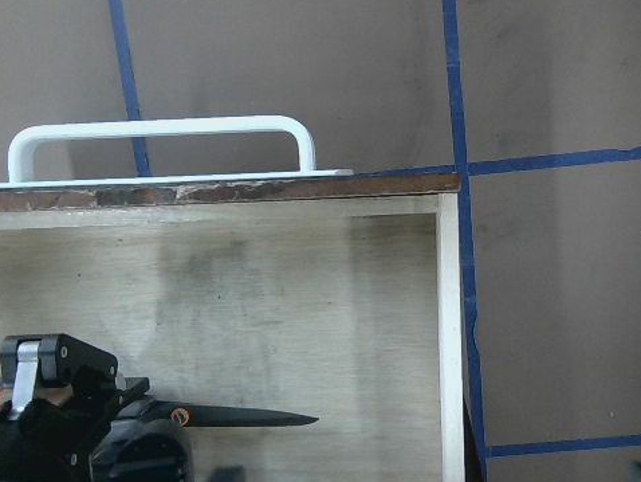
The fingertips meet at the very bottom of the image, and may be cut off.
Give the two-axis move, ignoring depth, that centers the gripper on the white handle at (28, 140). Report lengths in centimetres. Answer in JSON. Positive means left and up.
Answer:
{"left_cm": 20.7, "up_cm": 10.1}
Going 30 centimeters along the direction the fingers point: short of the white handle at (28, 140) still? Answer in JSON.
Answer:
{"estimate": false}
